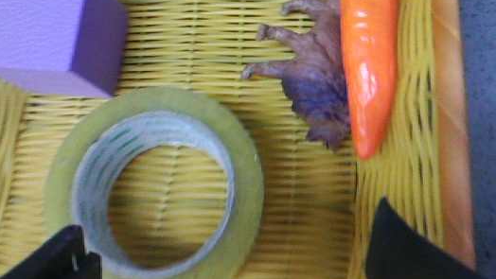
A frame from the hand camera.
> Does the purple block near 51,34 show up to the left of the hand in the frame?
Yes.
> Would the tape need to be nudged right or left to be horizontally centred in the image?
Right.
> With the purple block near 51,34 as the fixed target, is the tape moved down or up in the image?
Up.
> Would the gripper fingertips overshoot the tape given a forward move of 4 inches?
No.
